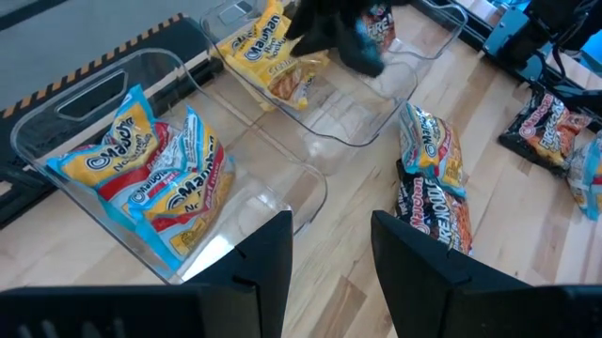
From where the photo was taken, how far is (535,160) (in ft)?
1.752

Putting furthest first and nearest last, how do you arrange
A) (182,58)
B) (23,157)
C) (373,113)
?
(373,113), (182,58), (23,157)

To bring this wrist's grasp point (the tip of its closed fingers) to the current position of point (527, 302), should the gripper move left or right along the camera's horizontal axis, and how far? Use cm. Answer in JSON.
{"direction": "right", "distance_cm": 2.0}

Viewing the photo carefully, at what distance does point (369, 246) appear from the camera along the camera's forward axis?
0.401 m

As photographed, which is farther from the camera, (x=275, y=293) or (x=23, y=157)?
(x=23, y=157)

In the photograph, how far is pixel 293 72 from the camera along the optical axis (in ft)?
1.418

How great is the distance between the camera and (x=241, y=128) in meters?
0.434

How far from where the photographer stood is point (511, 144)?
0.533 metres

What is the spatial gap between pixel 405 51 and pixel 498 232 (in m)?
0.364

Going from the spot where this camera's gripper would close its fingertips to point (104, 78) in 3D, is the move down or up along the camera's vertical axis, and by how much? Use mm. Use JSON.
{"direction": "up", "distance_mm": 115}

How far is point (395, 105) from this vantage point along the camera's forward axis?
519mm

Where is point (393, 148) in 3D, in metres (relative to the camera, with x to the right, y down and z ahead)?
(0.142, -0.036, 0.480)

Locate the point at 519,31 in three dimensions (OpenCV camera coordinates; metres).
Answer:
(0.420, -0.273, 0.584)

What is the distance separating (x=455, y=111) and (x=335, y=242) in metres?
0.345

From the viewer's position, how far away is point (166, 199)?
266 mm

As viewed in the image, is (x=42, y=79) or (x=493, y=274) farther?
(x=42, y=79)

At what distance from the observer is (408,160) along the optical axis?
0.415 m

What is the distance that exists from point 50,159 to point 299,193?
10.66 inches

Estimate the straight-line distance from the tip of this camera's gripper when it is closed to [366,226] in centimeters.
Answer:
31.7

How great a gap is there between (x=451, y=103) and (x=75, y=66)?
1.399m

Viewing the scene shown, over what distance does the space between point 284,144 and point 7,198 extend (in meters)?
0.315

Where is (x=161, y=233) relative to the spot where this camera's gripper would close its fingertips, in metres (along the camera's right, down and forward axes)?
(-0.146, 0.040, 0.180)

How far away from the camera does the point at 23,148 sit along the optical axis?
0.920 ft

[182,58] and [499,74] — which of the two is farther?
[499,74]

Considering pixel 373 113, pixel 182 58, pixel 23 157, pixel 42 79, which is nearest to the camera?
pixel 23 157

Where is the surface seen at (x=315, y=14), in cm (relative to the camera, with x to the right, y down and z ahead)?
(1.4, -17.9, 34.4)

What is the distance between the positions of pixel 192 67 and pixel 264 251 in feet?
1.386
